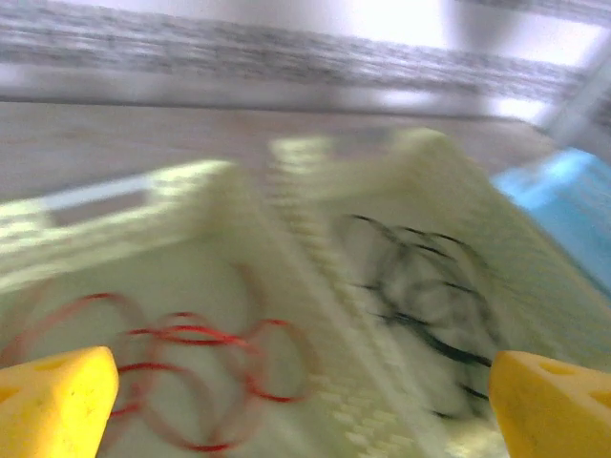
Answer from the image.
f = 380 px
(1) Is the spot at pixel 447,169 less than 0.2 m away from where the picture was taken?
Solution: no
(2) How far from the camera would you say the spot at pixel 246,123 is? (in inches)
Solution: Somewhere near 19.4 in.
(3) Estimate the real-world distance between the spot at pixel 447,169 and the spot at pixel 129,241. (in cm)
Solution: It comes to 33.5 cm.
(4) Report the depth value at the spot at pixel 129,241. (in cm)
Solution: That's 32.1 cm.
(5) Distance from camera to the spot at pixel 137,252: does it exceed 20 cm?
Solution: yes
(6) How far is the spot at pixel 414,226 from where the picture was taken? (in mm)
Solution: Close to 427 mm.
